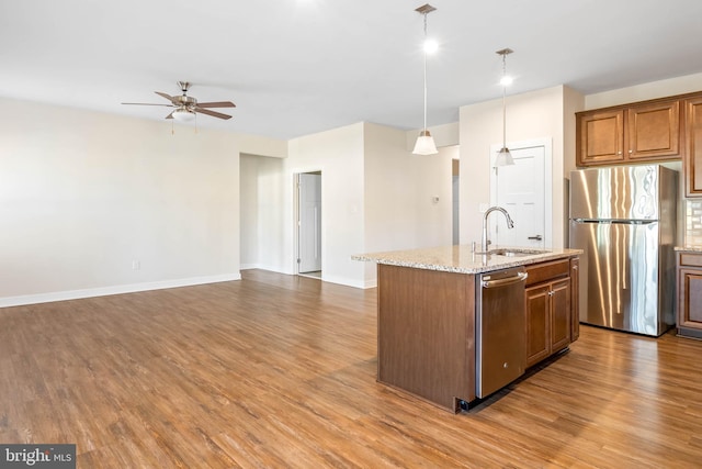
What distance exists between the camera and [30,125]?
5.19 metres

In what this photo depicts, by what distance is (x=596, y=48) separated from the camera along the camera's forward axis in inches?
139

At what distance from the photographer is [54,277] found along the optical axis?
17.8ft

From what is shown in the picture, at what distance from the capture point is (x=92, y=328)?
4.11m

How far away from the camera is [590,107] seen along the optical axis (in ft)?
15.8

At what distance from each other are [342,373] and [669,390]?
219 cm

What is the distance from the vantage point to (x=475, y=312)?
7.44ft

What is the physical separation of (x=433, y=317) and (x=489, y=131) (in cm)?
346

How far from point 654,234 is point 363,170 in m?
3.86

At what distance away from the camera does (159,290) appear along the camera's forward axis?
20.4 feet

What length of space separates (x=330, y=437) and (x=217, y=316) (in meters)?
2.90

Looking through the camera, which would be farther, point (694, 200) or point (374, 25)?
point (694, 200)

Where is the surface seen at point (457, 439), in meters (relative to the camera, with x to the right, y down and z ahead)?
(0.55, 1.06, 2.04)

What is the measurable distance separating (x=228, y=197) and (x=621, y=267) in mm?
5985

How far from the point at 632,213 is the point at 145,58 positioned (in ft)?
16.3

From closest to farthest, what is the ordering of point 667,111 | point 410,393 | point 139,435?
point 139,435, point 410,393, point 667,111

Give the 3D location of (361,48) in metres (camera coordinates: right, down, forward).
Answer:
(0.09, -1.67, 3.57)

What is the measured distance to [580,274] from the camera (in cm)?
430

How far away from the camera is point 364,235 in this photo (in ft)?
20.9

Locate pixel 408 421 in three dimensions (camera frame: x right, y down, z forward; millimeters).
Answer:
(325, 1053, 2232)

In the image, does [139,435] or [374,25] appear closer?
[139,435]

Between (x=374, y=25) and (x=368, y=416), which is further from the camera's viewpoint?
(x=374, y=25)

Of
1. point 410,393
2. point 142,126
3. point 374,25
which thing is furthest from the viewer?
point 142,126
